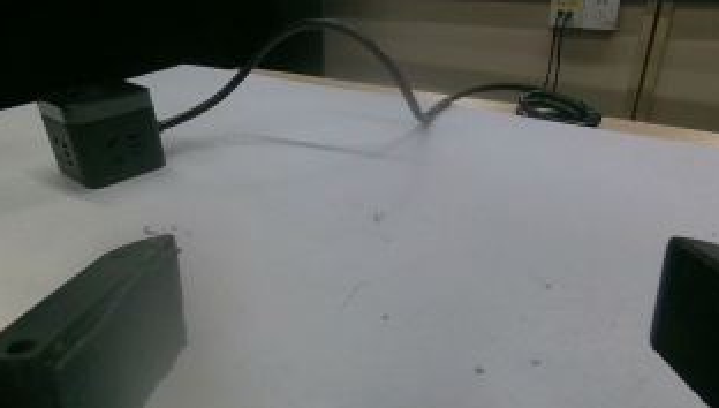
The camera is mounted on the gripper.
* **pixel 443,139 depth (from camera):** 397 mm
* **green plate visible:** no
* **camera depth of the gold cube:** can't see any gold cube
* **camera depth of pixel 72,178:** 348 mm
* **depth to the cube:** 330 mm
